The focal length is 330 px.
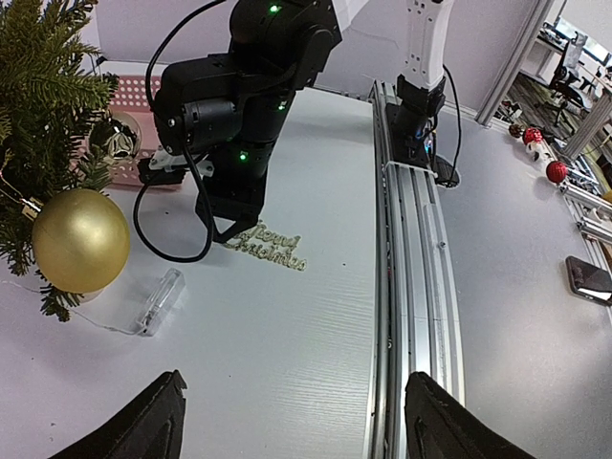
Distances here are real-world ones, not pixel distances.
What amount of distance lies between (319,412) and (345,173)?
0.372 metres

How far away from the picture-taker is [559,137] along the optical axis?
297.7 cm

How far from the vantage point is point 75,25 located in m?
0.156

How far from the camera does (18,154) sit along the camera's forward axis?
0.152m

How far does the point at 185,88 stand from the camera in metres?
0.198

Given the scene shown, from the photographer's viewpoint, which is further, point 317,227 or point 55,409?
point 317,227

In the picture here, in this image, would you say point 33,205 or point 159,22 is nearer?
point 33,205

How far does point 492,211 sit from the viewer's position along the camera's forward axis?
543 mm

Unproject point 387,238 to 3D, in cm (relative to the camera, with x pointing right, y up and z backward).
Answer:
(13.3, -2.1, -46.6)

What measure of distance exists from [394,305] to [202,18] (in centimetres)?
72.5

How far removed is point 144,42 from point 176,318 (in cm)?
72.0

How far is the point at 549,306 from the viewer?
16.84 inches

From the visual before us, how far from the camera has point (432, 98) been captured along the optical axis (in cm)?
52.4

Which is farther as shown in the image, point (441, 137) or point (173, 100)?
point (441, 137)

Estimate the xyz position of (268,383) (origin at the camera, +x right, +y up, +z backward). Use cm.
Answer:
(-3.1, -17.1, -32.0)

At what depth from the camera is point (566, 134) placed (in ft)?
10.253

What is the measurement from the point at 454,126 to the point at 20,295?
905mm

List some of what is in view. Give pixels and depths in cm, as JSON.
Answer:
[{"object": "glittery gold script sign", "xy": [268, 247], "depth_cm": 42.6}]
